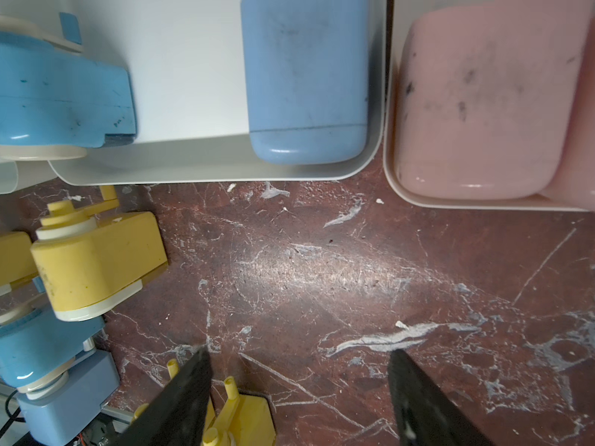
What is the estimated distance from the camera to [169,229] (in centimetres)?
25.2

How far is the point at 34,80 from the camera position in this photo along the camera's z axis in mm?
153

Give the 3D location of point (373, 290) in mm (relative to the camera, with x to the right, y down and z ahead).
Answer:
(63, 52, 209)

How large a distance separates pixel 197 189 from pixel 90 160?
0.104 meters

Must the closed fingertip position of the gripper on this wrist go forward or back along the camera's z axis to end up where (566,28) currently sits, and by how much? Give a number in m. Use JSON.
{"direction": "back", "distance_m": 0.019}

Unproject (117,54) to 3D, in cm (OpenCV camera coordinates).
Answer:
(-15.1, -13.2, 20.8)

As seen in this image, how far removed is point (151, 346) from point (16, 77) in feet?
0.914

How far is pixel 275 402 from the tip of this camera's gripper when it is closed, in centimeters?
23.1

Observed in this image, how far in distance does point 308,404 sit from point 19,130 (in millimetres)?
317

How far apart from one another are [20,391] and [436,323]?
1.363ft

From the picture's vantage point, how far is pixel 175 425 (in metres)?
0.070

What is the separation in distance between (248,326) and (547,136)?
255 millimetres

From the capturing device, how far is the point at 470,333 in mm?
196

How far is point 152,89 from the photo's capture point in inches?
8.22

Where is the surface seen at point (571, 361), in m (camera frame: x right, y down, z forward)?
(0.198, 0.093, 0.182)

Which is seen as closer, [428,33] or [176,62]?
[428,33]

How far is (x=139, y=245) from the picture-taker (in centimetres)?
23.0

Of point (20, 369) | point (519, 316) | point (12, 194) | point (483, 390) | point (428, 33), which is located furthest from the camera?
point (12, 194)

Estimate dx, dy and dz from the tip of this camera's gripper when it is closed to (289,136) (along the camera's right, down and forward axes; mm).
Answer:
(-4, -84, 12)

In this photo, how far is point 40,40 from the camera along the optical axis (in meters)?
0.166

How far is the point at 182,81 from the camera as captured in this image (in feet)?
0.653

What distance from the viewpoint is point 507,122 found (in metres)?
0.087

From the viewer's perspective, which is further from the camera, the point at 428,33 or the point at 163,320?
the point at 163,320

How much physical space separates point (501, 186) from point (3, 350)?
1.369 ft

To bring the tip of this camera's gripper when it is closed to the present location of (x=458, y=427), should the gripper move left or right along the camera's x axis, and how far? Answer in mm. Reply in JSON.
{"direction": "right", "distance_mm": 38}

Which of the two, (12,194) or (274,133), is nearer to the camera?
(274,133)

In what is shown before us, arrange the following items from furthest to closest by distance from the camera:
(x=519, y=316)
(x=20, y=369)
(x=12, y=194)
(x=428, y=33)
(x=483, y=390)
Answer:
1. (x=12, y=194)
2. (x=20, y=369)
3. (x=483, y=390)
4. (x=519, y=316)
5. (x=428, y=33)
